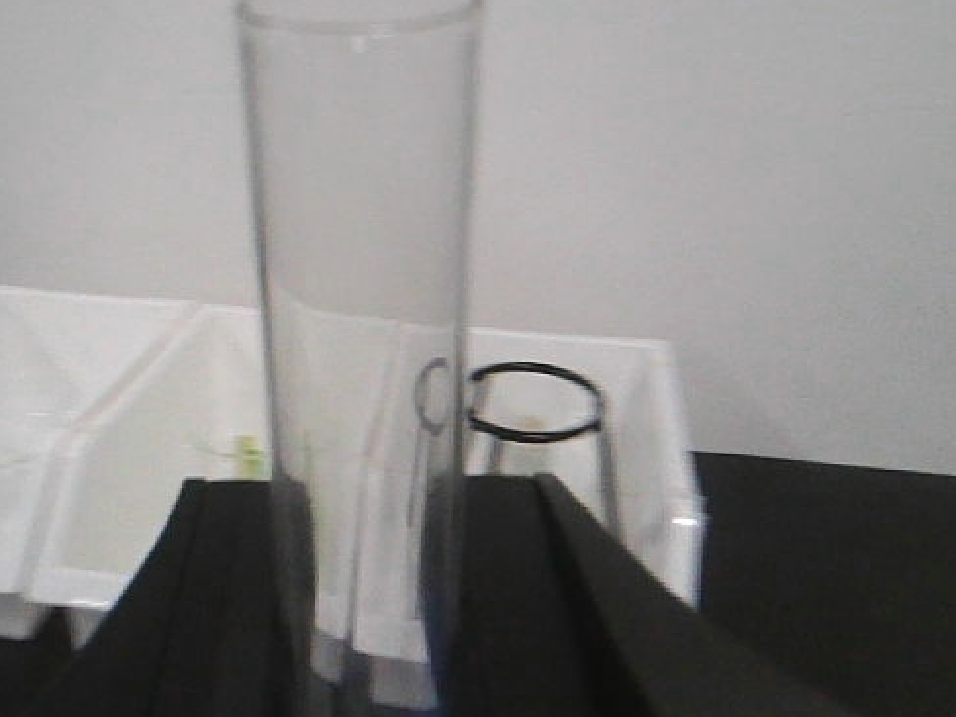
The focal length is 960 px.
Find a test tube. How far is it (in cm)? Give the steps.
Pixel: (357, 241)
Opposite edges: (265, 382), (463, 382)
Size in pixels = 463 - 265 = 198 px
Actual size ≈ 2.0 cm
Depth = focal length * actual size / size in pixels = 960 * 2.0 / 198 = 9.7 cm
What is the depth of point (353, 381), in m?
0.093
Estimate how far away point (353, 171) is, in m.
0.089
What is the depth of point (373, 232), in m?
0.090
